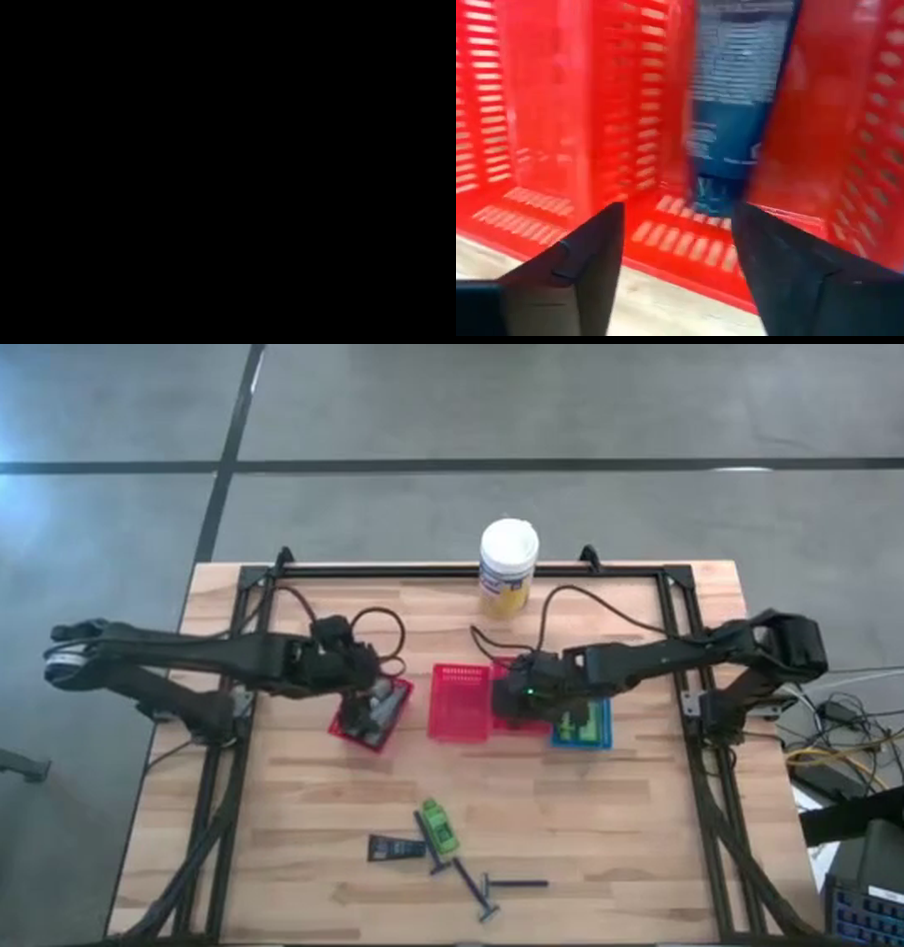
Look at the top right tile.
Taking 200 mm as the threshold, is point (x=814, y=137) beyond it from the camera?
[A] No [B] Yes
[A]
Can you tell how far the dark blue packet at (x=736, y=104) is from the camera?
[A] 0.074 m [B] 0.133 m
[B]
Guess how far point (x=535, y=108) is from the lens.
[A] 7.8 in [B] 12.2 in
[A]
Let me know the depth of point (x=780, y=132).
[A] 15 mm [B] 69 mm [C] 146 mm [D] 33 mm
[C]
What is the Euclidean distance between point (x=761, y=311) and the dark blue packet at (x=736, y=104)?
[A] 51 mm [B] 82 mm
[B]
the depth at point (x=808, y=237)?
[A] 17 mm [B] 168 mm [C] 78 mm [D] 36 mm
[C]
